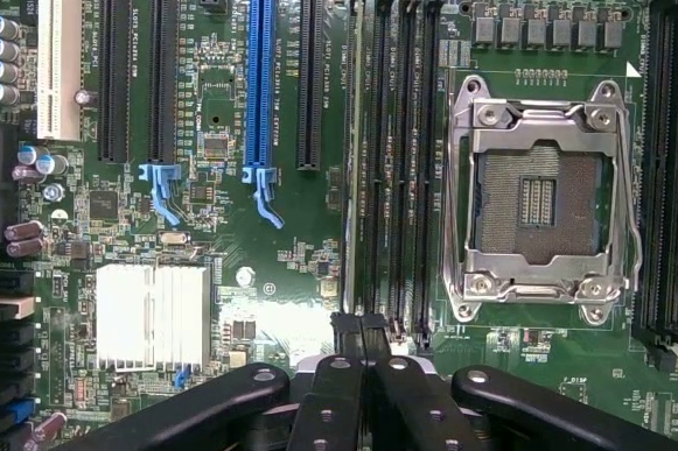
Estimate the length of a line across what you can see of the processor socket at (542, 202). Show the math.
True size ≈ 8.3 cm
Endpoints: (540, 302), (546, 101)
Apparent size = √((546 - 540)² + (302 - 101)²) = 201 px
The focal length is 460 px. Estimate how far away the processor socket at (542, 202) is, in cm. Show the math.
Distance from the camera = focal length · true size / apparent size = 460 · 8.3 / 201 = 19.0 cm
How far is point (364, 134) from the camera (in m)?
0.191
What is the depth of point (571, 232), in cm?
19.1
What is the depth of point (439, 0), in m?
0.179
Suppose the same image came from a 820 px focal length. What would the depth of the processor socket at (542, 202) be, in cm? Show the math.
Distance from the camera = focal length · true size / apparent size = 820 · 8.3 / 201 = 33.9 cm
